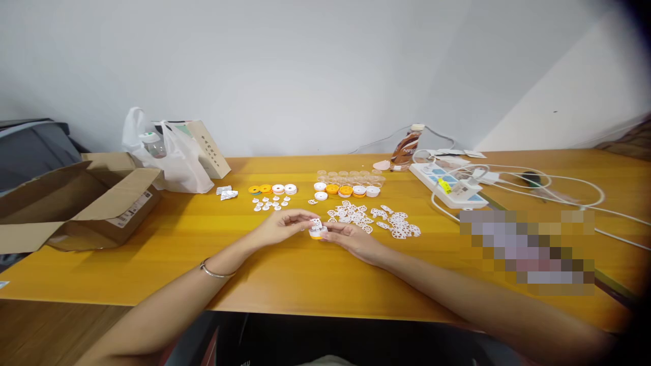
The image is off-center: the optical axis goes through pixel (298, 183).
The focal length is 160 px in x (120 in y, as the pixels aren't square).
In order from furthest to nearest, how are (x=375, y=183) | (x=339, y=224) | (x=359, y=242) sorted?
(x=375, y=183) > (x=339, y=224) > (x=359, y=242)

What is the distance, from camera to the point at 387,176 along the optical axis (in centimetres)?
50.4

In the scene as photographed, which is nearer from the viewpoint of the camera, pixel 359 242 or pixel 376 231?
pixel 359 242

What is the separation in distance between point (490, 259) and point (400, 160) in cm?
40.0

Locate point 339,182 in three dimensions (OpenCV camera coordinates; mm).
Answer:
(120, -3, 472)

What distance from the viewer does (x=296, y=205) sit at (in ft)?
1.346

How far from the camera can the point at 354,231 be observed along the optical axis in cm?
27.6

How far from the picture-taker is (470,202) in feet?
1.174

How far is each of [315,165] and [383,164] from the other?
0.759 ft

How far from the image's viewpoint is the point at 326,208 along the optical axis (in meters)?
0.392

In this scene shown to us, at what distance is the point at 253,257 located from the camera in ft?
0.983

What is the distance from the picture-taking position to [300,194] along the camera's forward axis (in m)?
0.450

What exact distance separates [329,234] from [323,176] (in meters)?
0.258

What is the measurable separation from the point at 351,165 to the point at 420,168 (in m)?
0.198

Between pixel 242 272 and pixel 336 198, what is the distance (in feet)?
0.953

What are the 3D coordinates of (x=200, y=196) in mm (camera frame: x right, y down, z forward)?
(-290, 51, 469)

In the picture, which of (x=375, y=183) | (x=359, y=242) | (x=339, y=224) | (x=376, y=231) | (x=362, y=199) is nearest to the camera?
(x=359, y=242)

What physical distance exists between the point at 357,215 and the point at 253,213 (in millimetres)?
250

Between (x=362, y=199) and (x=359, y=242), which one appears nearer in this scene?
(x=359, y=242)

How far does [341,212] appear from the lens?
1.230 feet

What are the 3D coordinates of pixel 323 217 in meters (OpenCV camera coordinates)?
(0.057, 0.102, 0.368)

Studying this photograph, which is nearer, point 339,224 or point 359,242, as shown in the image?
point 359,242

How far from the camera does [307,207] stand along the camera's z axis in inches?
15.74
